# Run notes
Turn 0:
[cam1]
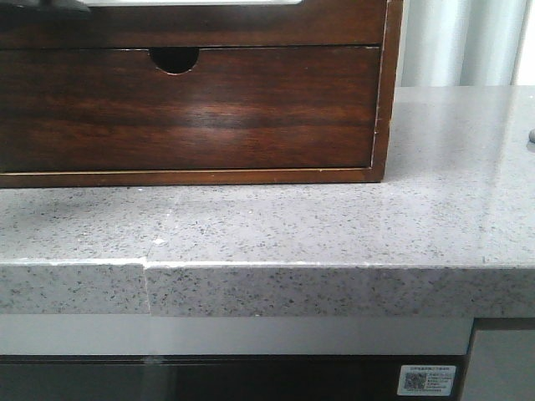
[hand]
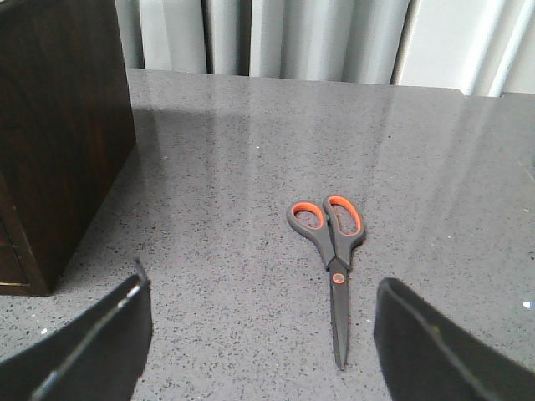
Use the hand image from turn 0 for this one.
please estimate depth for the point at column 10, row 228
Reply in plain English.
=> It's about 286 mm away.
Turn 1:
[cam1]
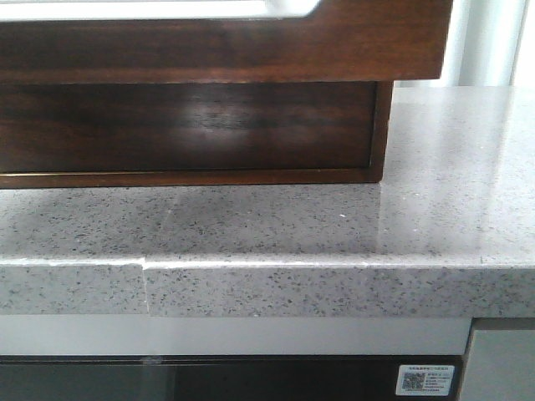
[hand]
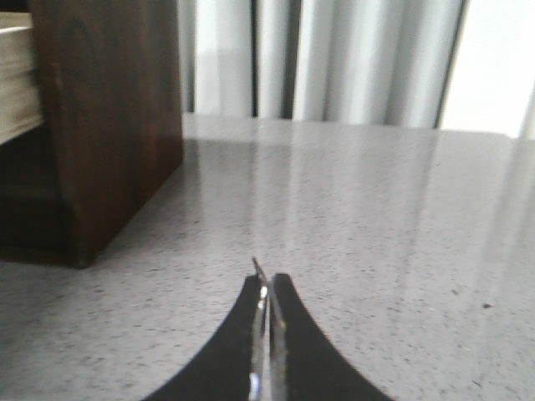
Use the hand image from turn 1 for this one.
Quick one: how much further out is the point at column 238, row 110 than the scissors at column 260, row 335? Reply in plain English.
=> By about 665 mm.
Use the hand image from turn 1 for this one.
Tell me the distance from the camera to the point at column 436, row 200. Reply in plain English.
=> Maybe 461 mm.
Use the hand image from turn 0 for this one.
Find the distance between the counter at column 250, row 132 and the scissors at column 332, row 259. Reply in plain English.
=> I get 259 mm.
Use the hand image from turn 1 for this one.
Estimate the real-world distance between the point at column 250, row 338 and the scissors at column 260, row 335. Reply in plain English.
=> approx 9 mm
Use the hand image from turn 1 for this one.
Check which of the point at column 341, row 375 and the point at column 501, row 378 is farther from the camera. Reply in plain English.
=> I'd go with the point at column 501, row 378.
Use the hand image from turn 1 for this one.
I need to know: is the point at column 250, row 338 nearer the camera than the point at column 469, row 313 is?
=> yes
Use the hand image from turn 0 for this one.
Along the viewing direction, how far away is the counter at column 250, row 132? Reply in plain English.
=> 571 mm, roughly.
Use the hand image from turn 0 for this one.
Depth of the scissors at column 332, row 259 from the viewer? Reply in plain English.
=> I'd estimate 373 mm.
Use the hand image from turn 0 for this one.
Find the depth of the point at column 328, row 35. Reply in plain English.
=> That's 683 mm.
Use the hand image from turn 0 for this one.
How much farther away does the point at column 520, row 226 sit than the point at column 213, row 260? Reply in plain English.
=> Depth difference is 61 mm.
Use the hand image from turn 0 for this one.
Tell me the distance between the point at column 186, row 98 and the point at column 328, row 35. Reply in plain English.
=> Straight line: 257 mm.
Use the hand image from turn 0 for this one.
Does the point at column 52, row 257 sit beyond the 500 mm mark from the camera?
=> no
